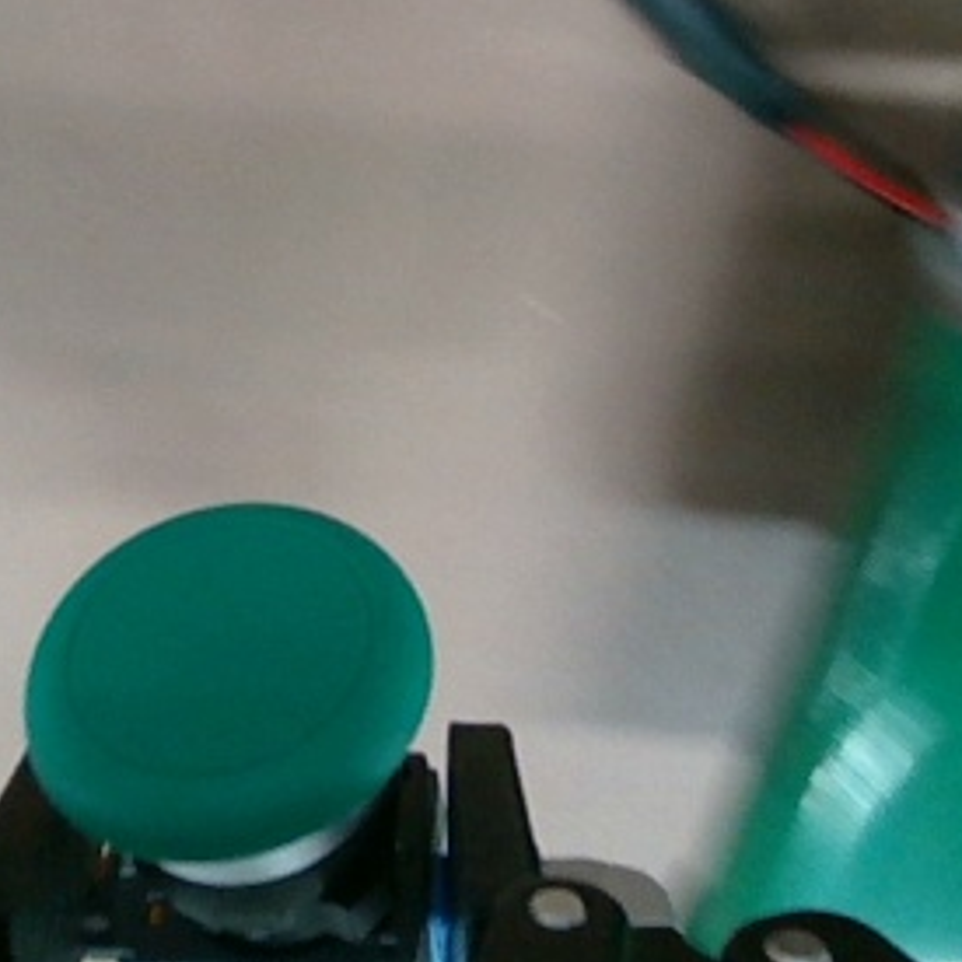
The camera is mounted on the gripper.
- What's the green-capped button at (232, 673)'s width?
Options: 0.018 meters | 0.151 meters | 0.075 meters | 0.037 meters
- 0.037 meters
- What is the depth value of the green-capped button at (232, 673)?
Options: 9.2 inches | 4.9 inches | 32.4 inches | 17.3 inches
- 4.9 inches
